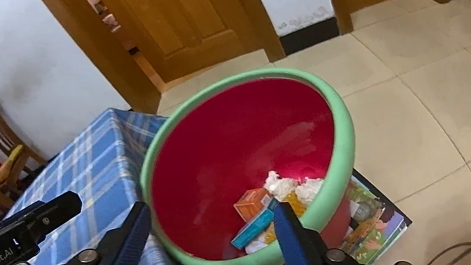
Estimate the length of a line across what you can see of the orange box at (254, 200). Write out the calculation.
Physical size: about 6.4 cm
Endpoints: (239, 213), (267, 190)
Apparent size = sqrt((267 - 239)^2 + (213 - 190)^2) = 36 px
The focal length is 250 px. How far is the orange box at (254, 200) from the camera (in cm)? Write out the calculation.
Distance = focal length * physical size / apparent size = 250 * 6.4 / 36 = 44.4 cm
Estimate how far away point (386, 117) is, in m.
0.746
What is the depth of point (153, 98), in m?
1.614
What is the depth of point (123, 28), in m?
1.496
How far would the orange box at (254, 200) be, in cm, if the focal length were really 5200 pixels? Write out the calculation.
Distance = focal length * physical size / apparent size = 5200 * 6.4 / 36 = 924.4 cm
